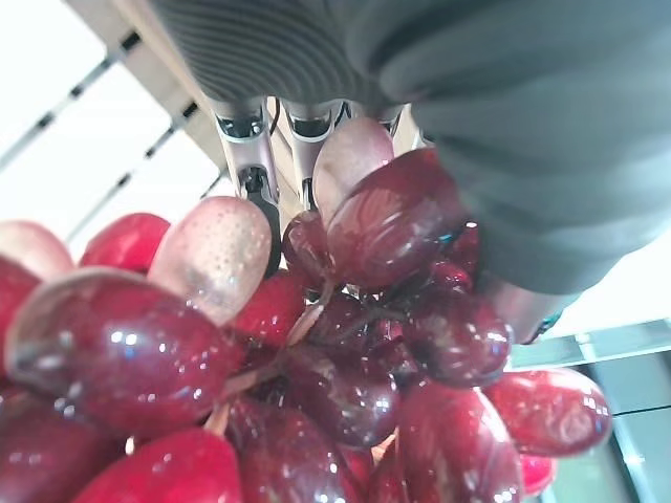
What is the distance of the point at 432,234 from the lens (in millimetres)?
70

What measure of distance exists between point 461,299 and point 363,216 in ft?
0.092

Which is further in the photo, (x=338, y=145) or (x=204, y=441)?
(x=338, y=145)

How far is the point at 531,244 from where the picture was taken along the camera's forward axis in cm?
5.7

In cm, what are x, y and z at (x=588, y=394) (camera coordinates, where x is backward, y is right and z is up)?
(-8.0, 6.0, -2.9)

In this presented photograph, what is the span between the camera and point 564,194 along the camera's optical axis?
4.8cm

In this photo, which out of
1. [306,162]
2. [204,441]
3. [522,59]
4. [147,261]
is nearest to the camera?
[522,59]

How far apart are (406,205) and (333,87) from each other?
0.033 meters

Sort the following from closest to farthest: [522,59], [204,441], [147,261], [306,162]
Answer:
[522,59], [204,441], [147,261], [306,162]

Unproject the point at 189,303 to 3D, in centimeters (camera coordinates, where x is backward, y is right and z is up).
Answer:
(-6.6, -3.1, -0.6)

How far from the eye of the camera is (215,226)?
75mm

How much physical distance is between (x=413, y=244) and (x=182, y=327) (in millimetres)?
48

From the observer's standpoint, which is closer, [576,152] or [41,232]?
[576,152]

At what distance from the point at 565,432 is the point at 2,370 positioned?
0.115 m

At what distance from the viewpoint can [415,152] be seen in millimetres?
73

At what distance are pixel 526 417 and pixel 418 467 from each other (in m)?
0.031

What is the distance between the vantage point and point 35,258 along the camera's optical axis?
0.065 metres

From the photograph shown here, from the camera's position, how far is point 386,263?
73 millimetres

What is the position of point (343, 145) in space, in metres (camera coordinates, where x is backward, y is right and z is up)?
(-0.093, 0.000, 0.036)

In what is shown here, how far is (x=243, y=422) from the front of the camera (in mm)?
69

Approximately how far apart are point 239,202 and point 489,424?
0.075 metres

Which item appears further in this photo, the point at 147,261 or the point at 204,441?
the point at 147,261

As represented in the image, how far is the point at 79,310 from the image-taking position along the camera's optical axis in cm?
5.2
